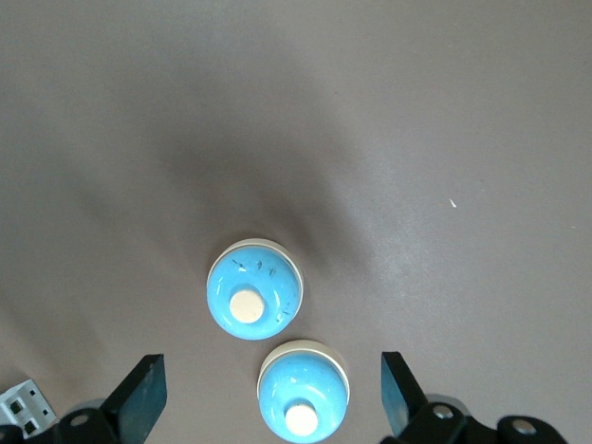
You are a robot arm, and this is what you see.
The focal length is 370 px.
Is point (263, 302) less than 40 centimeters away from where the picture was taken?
Yes.

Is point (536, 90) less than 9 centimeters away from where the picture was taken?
No.

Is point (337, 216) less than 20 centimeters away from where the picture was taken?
No.

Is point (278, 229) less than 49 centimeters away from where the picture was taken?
Yes.

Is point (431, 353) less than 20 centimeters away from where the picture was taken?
No.

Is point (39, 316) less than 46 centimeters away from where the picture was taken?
Yes.

